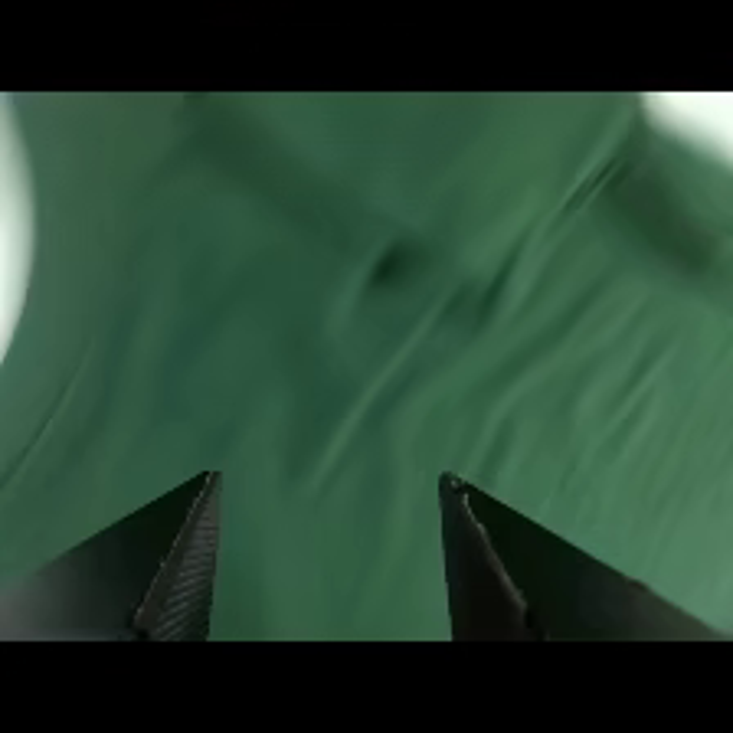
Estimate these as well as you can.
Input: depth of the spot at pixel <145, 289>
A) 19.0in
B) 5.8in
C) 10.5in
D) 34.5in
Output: C
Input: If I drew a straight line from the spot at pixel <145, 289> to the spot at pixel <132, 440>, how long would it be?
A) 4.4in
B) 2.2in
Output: B
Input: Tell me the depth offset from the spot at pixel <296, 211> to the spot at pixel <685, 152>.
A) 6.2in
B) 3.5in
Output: B
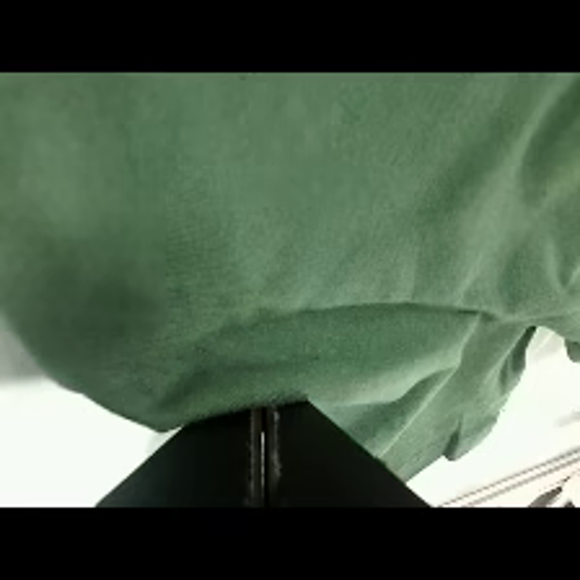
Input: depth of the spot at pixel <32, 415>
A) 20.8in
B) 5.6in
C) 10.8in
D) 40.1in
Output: B
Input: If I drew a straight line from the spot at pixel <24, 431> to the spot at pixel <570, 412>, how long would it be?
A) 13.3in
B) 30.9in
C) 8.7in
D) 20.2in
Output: A
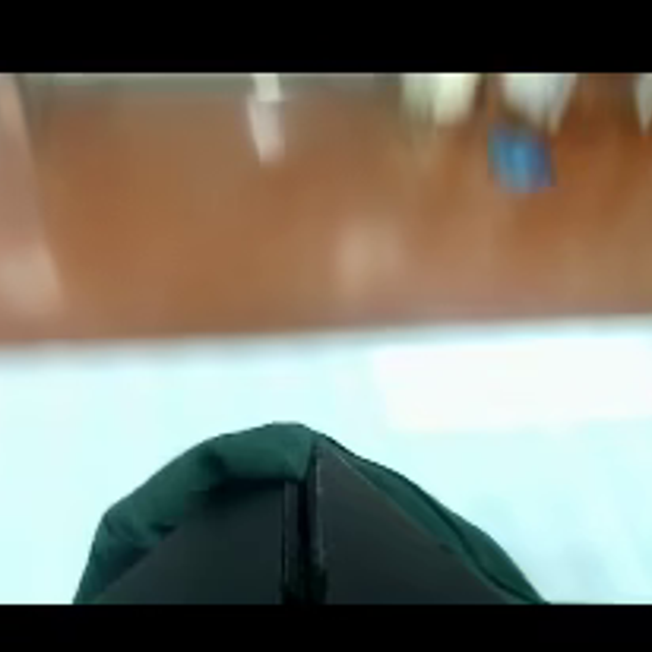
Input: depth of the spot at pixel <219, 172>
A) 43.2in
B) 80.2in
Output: A
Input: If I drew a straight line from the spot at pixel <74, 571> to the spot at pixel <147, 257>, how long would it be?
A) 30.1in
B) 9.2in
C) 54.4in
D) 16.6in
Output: D
